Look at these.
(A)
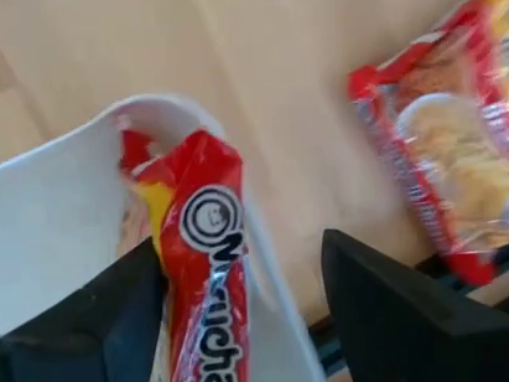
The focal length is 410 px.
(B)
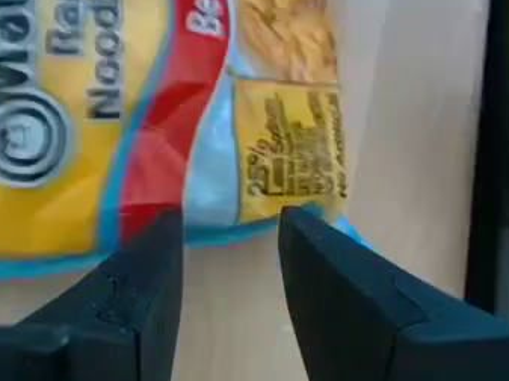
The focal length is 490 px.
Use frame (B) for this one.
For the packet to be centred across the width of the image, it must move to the right.
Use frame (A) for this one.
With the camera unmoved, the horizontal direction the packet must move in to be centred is left.
